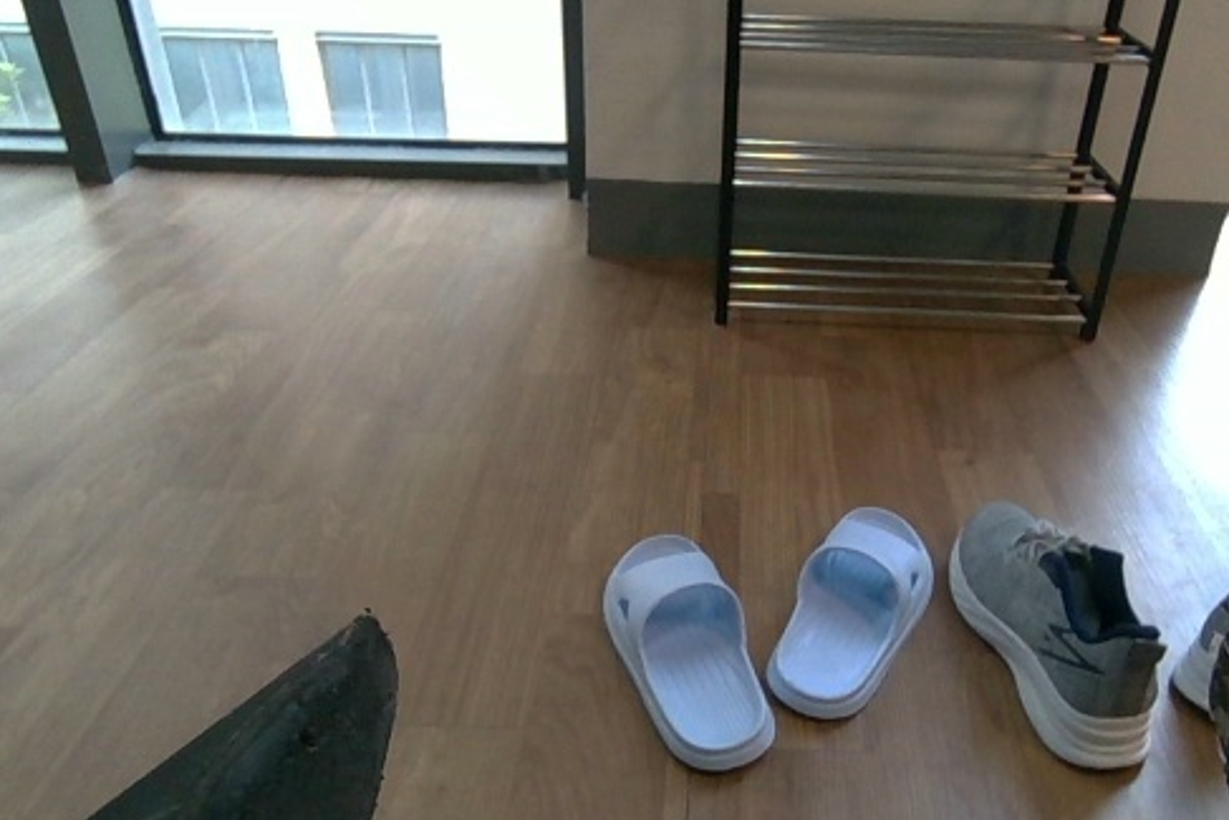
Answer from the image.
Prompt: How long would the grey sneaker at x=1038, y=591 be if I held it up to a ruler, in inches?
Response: 9.0in

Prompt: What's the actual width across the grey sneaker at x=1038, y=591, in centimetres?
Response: 9.9cm

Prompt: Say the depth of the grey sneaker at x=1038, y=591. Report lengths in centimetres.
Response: 77.4cm

